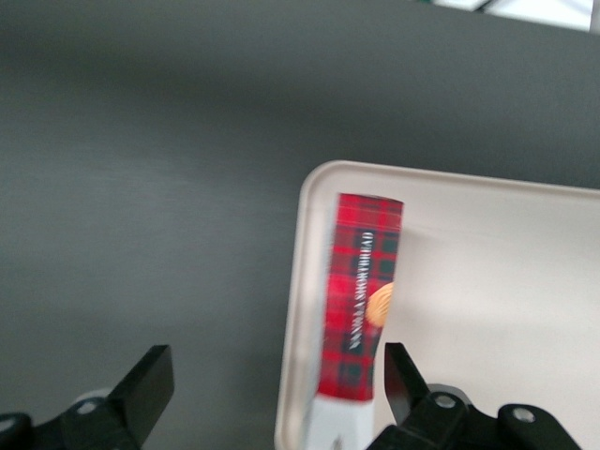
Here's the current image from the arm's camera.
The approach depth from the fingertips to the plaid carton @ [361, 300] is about 46 millimetres.
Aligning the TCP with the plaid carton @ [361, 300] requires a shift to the right.
